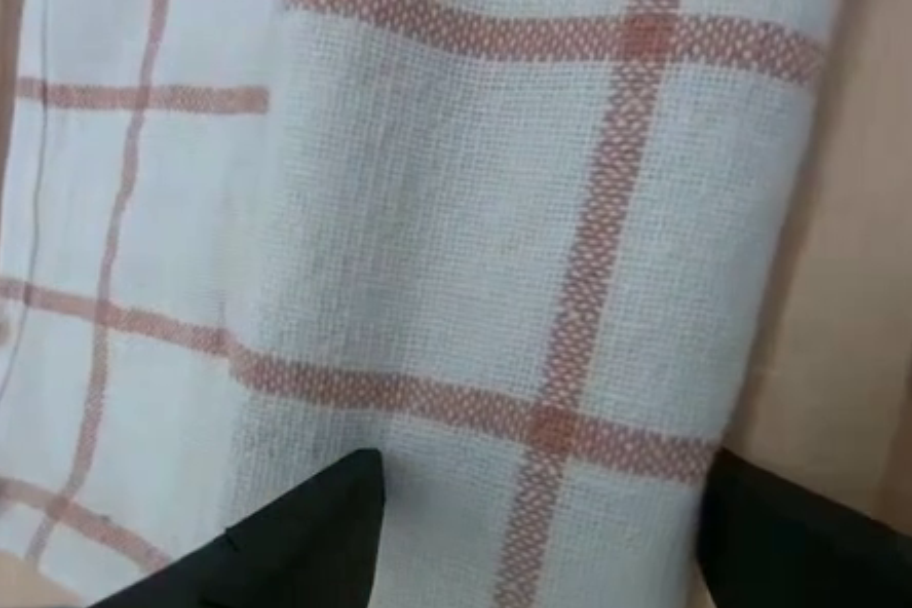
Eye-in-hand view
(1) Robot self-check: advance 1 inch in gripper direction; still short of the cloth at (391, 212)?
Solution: no
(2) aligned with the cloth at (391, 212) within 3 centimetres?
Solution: no
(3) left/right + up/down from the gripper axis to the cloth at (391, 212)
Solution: left: 2.5 centimetres and up: 4.2 centimetres
